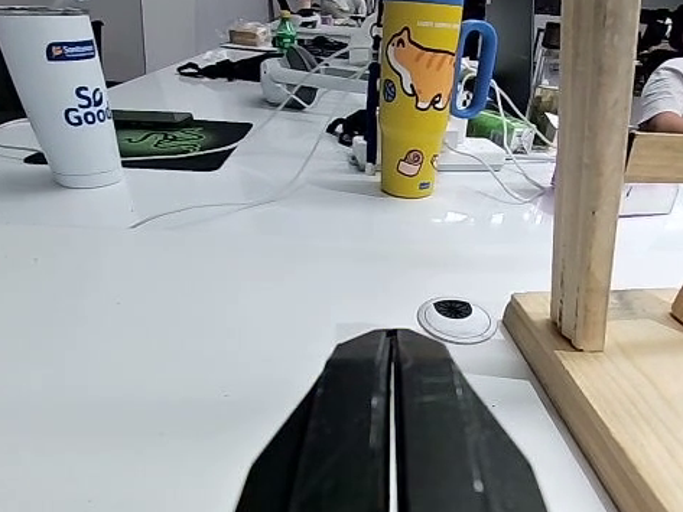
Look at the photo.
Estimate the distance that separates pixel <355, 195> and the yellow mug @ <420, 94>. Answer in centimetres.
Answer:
13.0
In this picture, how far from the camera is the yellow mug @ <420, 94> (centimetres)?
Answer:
48.1
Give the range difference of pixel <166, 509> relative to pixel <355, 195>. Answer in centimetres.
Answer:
-35.1
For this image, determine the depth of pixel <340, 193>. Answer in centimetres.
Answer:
53.7
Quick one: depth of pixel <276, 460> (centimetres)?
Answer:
6.3
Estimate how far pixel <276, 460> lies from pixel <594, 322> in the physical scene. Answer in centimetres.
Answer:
22.4
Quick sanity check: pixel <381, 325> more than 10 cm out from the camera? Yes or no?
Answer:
yes
